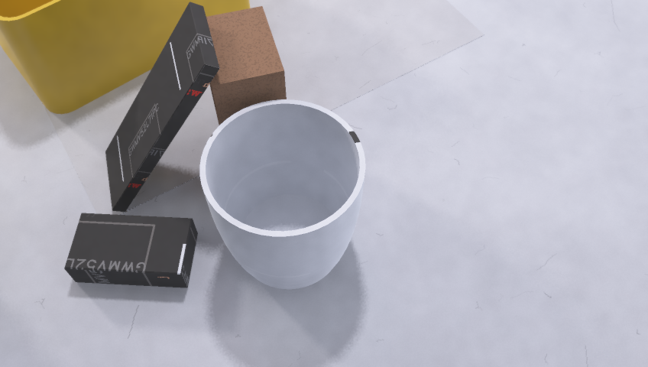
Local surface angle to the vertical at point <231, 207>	10 deg
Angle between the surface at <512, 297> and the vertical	90 deg
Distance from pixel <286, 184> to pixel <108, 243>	0.123 m
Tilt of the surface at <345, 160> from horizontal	88 deg
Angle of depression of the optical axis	57 deg
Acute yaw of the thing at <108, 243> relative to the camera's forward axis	87 deg
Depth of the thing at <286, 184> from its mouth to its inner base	0.089 m
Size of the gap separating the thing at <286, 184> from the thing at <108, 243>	0.022 m
